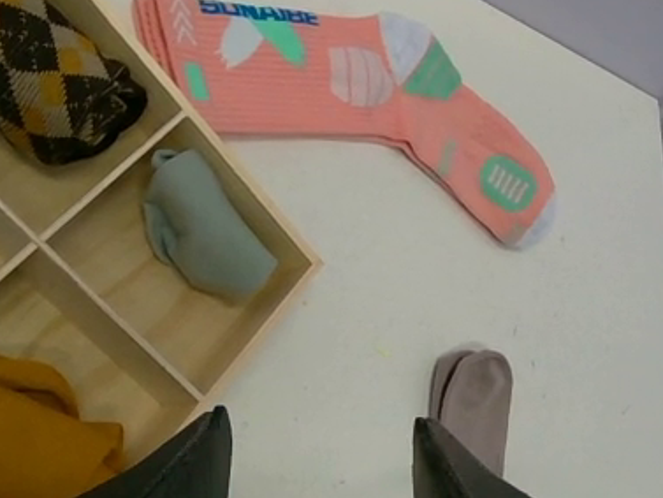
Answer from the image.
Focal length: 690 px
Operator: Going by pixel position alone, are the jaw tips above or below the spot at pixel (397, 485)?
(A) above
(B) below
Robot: A
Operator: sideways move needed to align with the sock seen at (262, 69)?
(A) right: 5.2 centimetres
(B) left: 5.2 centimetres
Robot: B
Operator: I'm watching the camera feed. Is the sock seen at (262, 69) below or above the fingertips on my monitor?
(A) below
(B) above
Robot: B
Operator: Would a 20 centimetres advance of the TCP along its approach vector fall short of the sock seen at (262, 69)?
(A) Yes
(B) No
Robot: A
